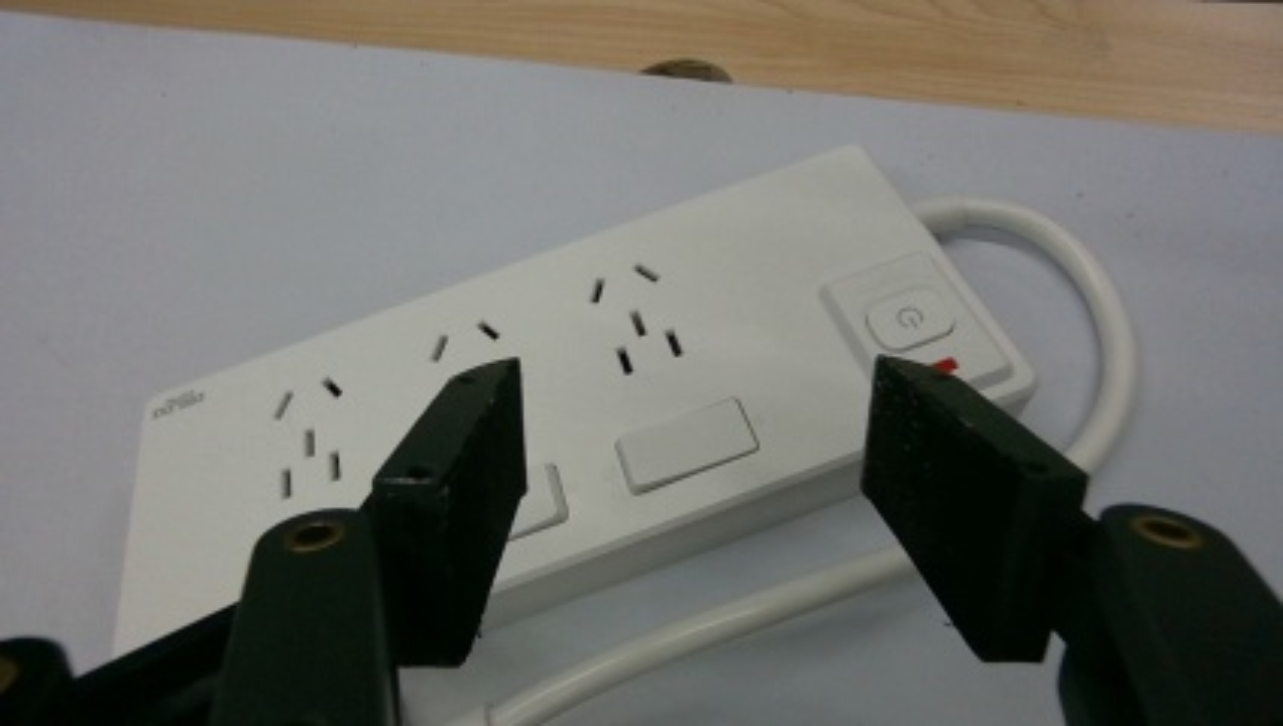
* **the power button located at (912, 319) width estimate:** 1.7 centimeters
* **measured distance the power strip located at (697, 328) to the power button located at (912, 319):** 4.9 centimeters
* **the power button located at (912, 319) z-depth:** 14.9 centimeters
